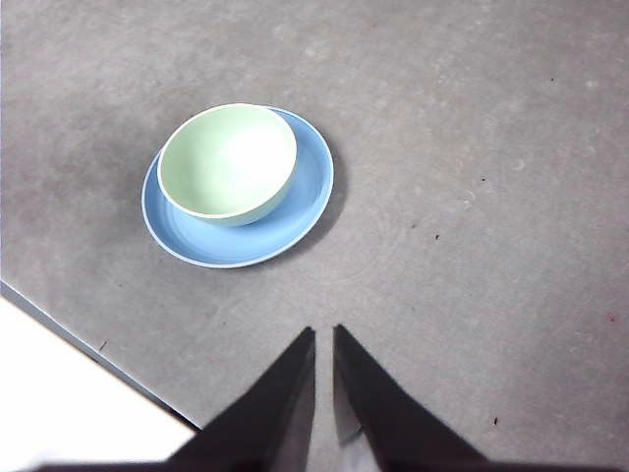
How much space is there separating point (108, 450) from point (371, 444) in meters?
0.386

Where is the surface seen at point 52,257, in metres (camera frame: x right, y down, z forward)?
(-0.286, 0.024, 0.472)

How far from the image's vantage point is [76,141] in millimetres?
546

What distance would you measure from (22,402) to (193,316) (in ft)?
0.554

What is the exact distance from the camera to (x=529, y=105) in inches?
19.12

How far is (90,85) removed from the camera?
1.931ft

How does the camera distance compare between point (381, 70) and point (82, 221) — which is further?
point (381, 70)

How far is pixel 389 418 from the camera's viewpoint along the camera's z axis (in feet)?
0.252

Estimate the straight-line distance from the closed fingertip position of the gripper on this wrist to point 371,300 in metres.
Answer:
0.288

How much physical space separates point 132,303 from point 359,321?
8.81 inches

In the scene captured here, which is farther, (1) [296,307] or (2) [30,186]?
(2) [30,186]

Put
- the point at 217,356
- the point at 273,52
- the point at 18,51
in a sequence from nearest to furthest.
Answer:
the point at 217,356
the point at 273,52
the point at 18,51

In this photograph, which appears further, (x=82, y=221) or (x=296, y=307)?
(x=82, y=221)

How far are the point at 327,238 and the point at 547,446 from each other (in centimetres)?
25.1

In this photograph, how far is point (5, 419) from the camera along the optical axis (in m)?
0.397

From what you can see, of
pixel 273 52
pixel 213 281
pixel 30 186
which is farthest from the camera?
pixel 273 52

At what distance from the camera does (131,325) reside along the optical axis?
1.398ft

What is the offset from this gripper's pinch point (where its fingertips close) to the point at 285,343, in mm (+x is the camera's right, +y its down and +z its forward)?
(-34, 69, 276)

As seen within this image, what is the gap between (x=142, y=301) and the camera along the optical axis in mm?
437

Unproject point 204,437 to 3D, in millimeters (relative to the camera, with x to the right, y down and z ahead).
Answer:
(-19, 33, 73)

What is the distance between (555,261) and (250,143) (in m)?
0.326

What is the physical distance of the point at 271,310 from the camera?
41.5 cm

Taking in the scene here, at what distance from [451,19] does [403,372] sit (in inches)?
17.39

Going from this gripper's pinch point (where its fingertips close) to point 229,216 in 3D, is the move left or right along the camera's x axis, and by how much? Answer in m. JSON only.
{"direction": "left", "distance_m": 0.086}

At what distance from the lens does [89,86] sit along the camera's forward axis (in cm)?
58.8

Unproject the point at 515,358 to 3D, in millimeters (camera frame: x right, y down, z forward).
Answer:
(161, 103, 371)

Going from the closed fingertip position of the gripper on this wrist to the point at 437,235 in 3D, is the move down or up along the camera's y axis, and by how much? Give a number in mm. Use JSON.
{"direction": "up", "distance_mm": 29}
